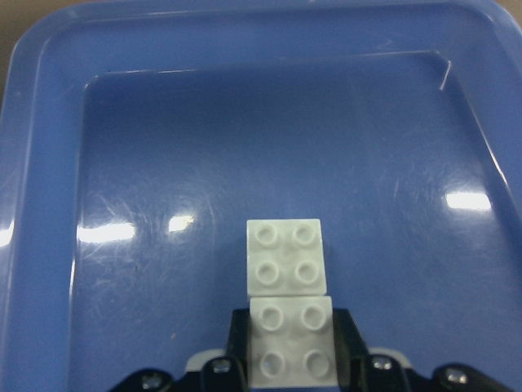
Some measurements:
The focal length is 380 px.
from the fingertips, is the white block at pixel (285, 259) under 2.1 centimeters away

no

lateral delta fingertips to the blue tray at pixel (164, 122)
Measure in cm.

left 6.5 centimeters

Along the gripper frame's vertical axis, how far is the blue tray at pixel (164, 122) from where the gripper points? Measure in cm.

up 9.2 centimeters

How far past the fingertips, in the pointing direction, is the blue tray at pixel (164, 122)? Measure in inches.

2.2 inches

